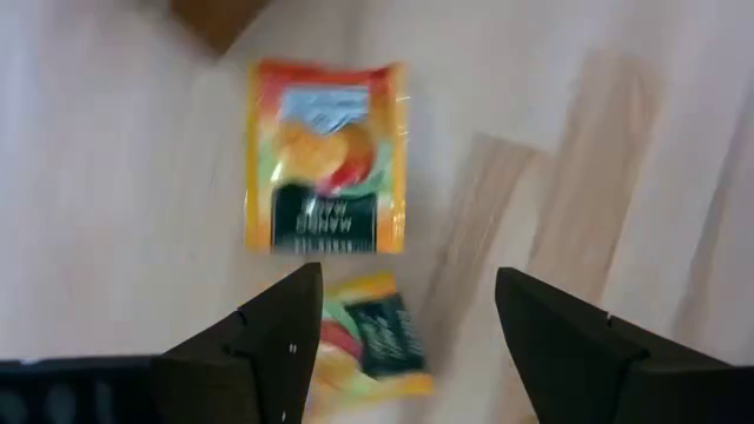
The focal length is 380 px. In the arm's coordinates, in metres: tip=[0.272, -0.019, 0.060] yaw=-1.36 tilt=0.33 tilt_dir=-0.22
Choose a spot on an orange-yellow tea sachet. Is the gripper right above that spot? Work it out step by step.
Orange-yellow tea sachet: at (325, 134)
Going straight down, the gripper lands at: (389, 257)
Offset right in the picture ~ -0.025 m
Offset up in the picture ~ 0.049 m
Picture right, in the arm's axes = (cos(yaw), sin(yaw)) = (cos(-1.36), sin(-1.36)) = (0.209, -0.978)
Picture up, in the arm's axes = (-sin(yaw), cos(yaw)) = (0.978, 0.209)
Move = offset right * picture right + offset up * picture up = -0.025 * (0.209, -0.978) + 0.049 * (0.978, 0.209) = (0.043, 0.035) m
Target = tip + move = (0.272, -0.019) + (0.043, 0.035) = (0.315, 0.016) m
Length of the move = sqrt(0.043**2 + 0.035**2) = 0.055 m
Lined up (within 0.02 m)? 0.055 >= 0.02, so no
